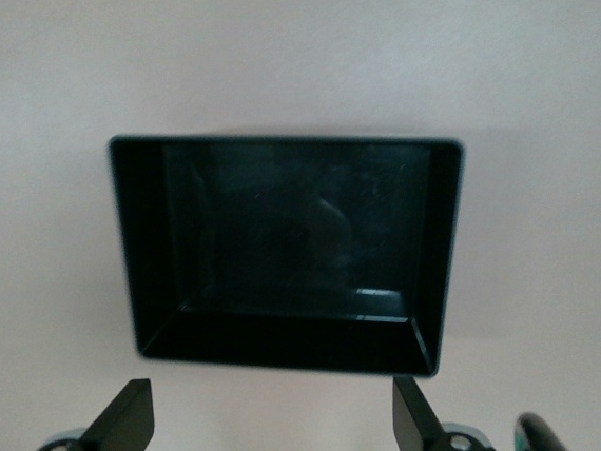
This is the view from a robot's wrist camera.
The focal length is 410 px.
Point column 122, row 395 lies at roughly 13 cm from the camera.
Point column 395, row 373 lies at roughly 42 cm from the camera.
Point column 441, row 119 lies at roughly 44 cm from the camera.
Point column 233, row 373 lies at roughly 57 cm from the camera.
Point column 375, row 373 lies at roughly 42 cm from the camera.
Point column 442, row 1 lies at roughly 41 cm from the camera.
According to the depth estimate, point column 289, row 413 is 57 cm from the camera.
